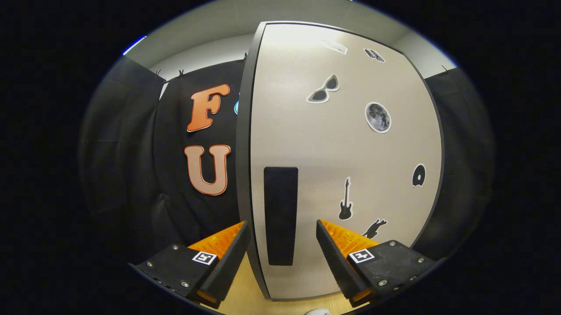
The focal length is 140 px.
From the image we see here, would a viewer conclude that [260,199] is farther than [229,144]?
No

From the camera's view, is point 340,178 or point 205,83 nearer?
point 340,178

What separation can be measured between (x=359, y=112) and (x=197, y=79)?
1027 mm

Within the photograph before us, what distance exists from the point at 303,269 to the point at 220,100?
0.851m

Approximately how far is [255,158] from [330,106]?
11.0 cm

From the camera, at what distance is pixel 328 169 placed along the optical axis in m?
0.151

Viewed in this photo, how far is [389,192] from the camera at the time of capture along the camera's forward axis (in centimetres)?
15.2

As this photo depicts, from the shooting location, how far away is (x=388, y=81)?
0.141 meters

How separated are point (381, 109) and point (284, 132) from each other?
0.136 metres

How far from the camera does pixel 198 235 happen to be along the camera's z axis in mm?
661

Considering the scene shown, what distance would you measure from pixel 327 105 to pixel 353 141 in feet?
0.187

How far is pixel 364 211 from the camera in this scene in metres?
0.155

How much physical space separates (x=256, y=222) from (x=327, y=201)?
87 millimetres

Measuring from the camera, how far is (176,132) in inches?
26.62

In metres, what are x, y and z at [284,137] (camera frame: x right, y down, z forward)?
(-0.001, -0.032, 0.150)

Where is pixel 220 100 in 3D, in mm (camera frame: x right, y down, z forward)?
(-351, -393, 656)

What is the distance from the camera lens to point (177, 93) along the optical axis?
2.205 ft

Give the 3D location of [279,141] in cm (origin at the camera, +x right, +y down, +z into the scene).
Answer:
(-0.5, -2.6, 15.0)

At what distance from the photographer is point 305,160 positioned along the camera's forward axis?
0.151m

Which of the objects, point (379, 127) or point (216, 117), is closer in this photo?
point (379, 127)

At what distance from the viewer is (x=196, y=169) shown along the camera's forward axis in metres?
0.665
